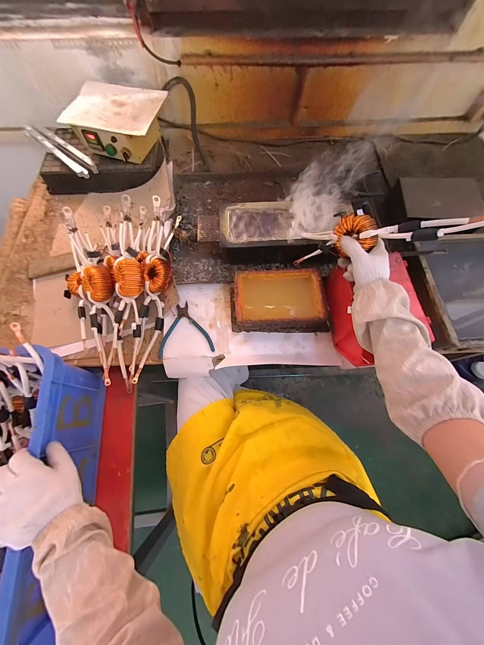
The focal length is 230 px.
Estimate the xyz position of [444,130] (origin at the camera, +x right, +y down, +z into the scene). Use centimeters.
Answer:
(72.1, -68.4, 82.9)

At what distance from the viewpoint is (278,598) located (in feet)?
0.641

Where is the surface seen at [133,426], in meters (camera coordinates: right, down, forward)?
(-0.259, 0.247, 0.556)

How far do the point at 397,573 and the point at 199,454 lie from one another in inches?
14.04

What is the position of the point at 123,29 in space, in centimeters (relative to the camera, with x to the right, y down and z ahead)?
(-32.1, -79.4, 63.1)

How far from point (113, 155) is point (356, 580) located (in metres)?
0.976

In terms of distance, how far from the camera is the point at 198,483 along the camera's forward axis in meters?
0.437

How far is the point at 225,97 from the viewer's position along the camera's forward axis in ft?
2.422

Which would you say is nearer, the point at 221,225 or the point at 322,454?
the point at 322,454

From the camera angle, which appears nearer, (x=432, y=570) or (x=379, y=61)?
(x=432, y=570)

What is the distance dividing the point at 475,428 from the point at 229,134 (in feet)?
3.319

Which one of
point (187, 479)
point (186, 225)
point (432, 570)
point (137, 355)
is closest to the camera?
point (432, 570)

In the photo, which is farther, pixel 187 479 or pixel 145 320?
pixel 145 320

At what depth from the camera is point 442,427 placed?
288 mm

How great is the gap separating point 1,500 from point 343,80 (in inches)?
49.36

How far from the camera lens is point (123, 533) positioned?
471 mm

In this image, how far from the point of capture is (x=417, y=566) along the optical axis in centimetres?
18.0

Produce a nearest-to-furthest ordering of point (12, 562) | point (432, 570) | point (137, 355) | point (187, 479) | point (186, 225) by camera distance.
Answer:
point (432, 570)
point (12, 562)
point (187, 479)
point (137, 355)
point (186, 225)

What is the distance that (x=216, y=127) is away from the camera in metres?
0.817

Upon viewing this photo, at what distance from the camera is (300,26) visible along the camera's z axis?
0.616 m

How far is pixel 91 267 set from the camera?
525 millimetres

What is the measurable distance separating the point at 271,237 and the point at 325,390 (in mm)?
951

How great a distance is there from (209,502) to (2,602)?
27.4 centimetres
